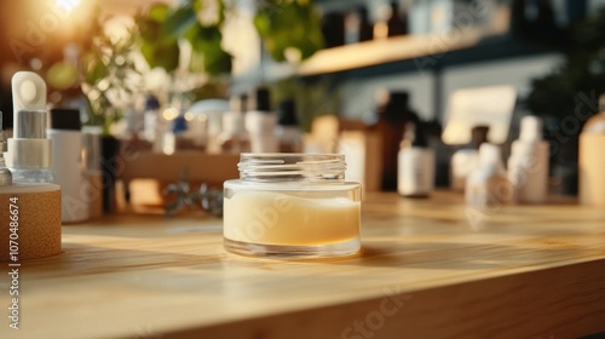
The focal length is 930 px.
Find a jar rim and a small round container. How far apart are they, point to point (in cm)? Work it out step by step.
Jar rim: pixel (292, 167), depth ≈ 50.1 cm
Small round container: pixel (292, 207), depth ≈ 48.6 cm
Gap across the image ≈ 2.1 cm
Depth gap = 50.1 − 48.6 = 1.5 cm
Straight-line distance = √(gap across the image² + depth gap²) = √(2.1² + 1.5²) = 2.6 cm
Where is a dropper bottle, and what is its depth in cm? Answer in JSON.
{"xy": [29, 131], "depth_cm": 51.4}
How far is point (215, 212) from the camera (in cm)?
63.9
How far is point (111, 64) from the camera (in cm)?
68.9
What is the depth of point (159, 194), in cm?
68.6
